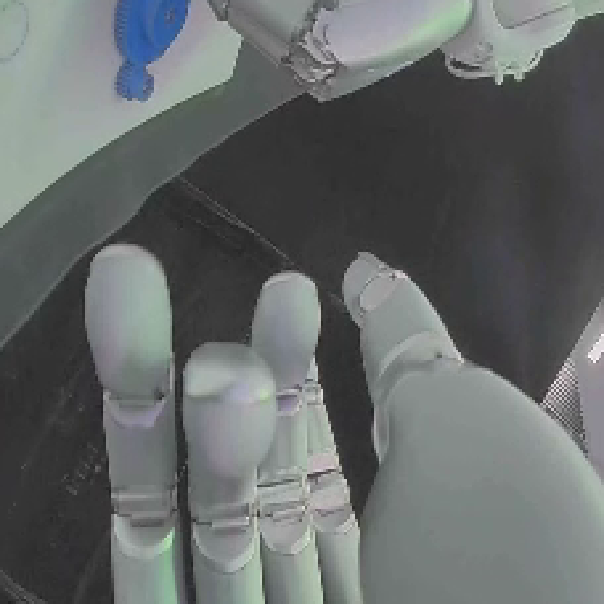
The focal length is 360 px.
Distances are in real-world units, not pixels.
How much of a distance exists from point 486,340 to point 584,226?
16.63 inches

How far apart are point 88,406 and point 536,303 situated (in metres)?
1.203

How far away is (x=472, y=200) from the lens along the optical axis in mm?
859

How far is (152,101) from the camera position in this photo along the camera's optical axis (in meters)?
0.269

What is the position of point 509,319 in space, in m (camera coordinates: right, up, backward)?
(0.640, -0.021, -0.987)

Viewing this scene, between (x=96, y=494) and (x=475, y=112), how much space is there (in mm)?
1052

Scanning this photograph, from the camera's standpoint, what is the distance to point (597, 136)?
0.702 metres

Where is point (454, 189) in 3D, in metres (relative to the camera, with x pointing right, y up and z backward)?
(0.375, 0.246, -0.857)

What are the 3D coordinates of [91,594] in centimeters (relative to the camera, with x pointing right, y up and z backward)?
(-41.6, -39.1, -51.5)

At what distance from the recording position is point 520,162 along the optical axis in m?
0.789

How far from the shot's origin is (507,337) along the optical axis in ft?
3.329

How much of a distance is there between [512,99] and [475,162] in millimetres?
160

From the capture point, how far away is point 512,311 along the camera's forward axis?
0.972 metres

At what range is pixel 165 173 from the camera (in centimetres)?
35.0

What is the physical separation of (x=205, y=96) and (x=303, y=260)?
0.629m

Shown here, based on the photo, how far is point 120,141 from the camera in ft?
0.843

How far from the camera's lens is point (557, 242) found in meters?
0.850

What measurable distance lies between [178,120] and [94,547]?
602mm
